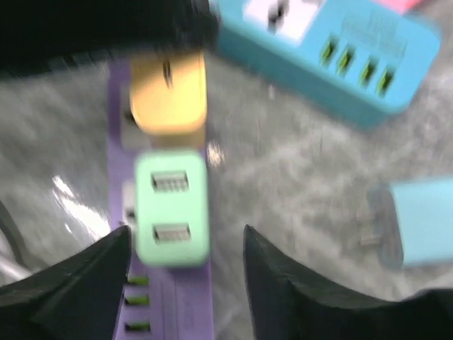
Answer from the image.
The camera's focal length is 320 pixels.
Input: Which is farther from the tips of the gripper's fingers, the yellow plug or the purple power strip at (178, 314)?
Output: the yellow plug
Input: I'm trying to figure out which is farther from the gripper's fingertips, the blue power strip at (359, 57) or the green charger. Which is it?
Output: the blue power strip
